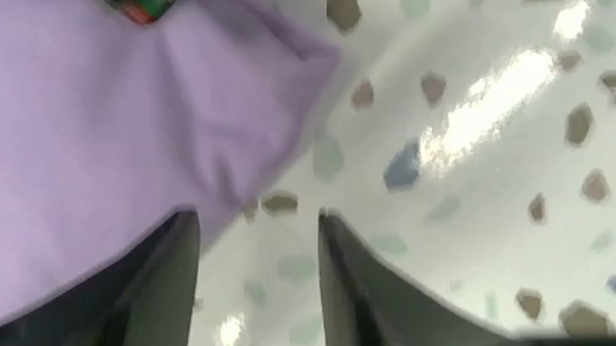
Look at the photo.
- side shift to align with the purple fabric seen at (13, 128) (cm; use signs: + is right): -9
- axial distance tip to the purple fabric (cm): 6
